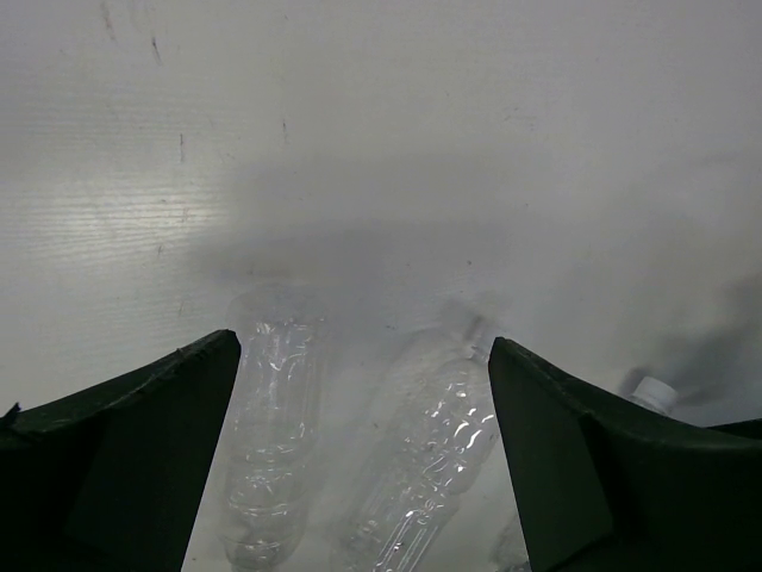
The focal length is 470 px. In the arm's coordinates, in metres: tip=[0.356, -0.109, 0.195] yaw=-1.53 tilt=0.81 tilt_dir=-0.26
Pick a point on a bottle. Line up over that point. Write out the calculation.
Bottle: pixel (279, 318)
Spot straight below the gripper: (296, 284)
Offset right in the picture ≈ -0.012 m
Offset up in the picture ≈ -0.023 m
Picture right, in the arm's axes = (cos(yaw), sin(yaw)) = (cos(-1.53), sin(-1.53)) = (0.041, -0.999)
Picture up, in the arm's axes = (-sin(yaw), cos(yaw)) = (0.999, 0.041)
Move = offset right · picture right + offset up · picture up = -0.012 · (0.041, -0.999) + (-0.023) · (0.999, 0.041) = (-0.023, 0.011) m
New position = tip + move = (0.356, -0.109) + (-0.023, 0.011) = (0.333, -0.098) m
Distance to move = √((-0.023)² + 0.011²) = 0.025 m
Already lined up (within 0.02 m)? 0.025 ≥ 0.02, so no
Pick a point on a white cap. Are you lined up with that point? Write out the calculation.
White cap: pixel (651, 392)
Spot straight below the gripper: (296, 284)
Offset right in the picture ≈ 0.300 m
Offset up in the picture ≈ -0.099 m
Picture right, in the arm's axes = (cos(yaw), sin(yaw)) = (cos(-1.53), sin(-1.53)) = (0.041, -0.999)
Picture up, in the arm's axes = (-sin(yaw), cos(yaw)) = (0.999, 0.041)
Move = offset right · picture right + offset up · picture up = 0.300 · (0.041, -0.999) + (-0.099) · (0.999, 0.041) = (-0.087, -0.304) m
New position = tip + move = (0.356, -0.109) + (-0.087, -0.304) = (0.269, -0.413) m
Distance to move = √((-0.087)² + (-0.304)²) = 0.316 m
Lined up (within 0.02 m)? 0.316 ≥ 0.02, so no
